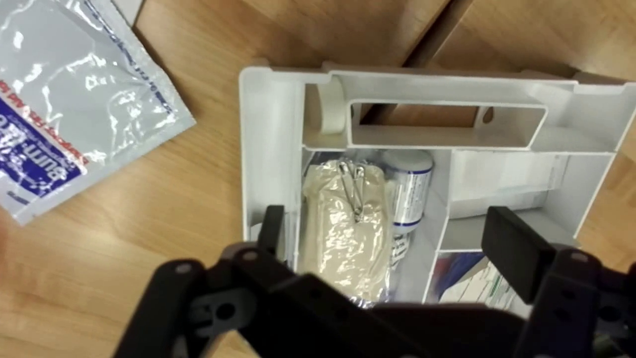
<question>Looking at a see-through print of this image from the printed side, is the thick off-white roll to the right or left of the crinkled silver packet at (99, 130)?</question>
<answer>right</answer>
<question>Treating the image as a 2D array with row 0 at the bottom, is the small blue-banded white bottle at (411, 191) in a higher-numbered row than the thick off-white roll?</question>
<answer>no</answer>
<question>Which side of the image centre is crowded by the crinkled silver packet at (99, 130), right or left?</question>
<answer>left</answer>
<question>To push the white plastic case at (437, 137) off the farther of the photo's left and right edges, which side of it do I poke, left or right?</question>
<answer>right</answer>
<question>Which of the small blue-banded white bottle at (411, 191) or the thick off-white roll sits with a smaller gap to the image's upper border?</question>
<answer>the thick off-white roll</answer>
